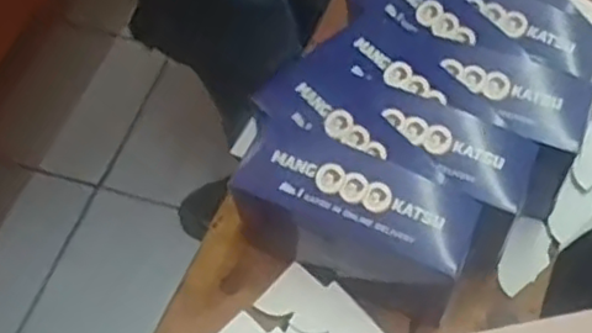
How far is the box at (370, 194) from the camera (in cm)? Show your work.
Opposite edges: (236, 170), (463, 263)
Physical span ≈ 18.8 cm
Span in the image = sqrt((463 - 236)^2 + (263 - 170)^2) = 245 px
Focal length ≈ 770 px
Depth = focal length * physical span / span in the image = 770 * 18.8 / 245 = 59.1 cm
